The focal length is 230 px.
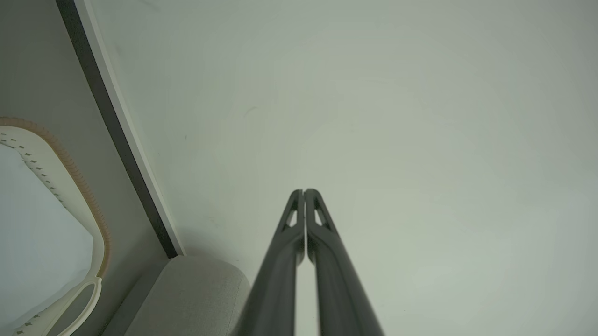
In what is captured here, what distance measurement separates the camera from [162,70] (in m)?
0.49

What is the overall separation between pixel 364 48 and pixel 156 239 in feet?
2.77

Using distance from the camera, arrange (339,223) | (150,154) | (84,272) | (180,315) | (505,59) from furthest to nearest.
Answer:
(339,223) → (150,154) → (180,315) → (505,59) → (84,272)

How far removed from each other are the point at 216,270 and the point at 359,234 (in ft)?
1.49

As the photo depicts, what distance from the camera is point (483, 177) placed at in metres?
0.61

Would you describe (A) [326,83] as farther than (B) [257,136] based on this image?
No

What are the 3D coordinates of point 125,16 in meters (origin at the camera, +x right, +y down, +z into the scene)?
(-0.351, -0.330, 0.434)

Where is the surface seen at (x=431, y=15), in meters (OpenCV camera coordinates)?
(0.252, -0.317, 0.423)

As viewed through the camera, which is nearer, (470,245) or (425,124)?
(425,124)

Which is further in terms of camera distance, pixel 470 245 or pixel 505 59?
pixel 470 245

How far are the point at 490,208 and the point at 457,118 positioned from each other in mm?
337

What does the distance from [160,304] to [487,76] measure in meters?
0.94

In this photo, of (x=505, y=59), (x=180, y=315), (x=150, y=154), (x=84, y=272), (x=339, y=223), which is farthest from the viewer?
(x=339, y=223)

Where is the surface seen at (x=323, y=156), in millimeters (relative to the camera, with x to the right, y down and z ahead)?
(61, -60, 596)

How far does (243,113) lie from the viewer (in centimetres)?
53.9

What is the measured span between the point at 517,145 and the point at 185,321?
926 mm

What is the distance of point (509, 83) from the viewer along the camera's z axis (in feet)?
1.57

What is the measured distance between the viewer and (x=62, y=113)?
449mm

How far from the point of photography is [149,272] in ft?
2.17

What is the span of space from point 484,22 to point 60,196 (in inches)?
32.28

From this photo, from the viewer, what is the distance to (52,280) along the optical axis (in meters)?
0.34

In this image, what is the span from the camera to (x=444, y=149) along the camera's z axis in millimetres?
573

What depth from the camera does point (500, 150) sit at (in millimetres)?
566
